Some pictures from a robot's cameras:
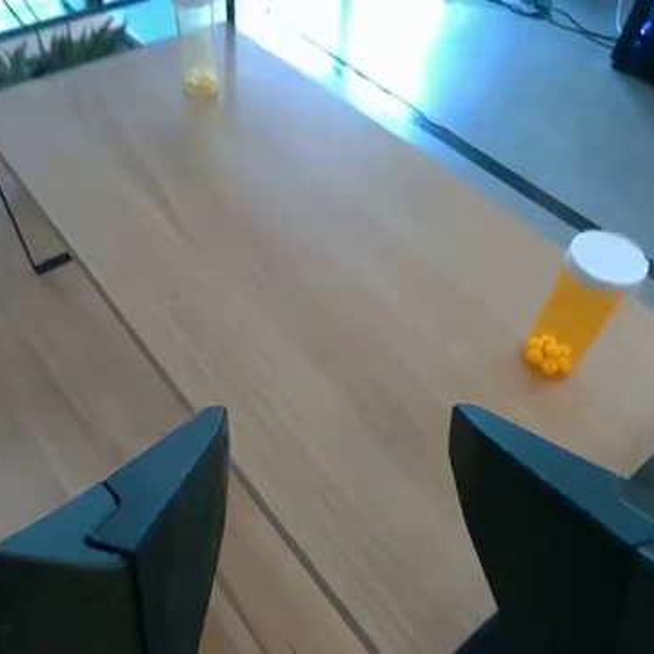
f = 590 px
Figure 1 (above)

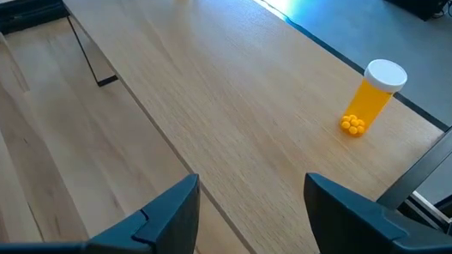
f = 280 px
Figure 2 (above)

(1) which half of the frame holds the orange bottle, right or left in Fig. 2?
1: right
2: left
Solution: 1
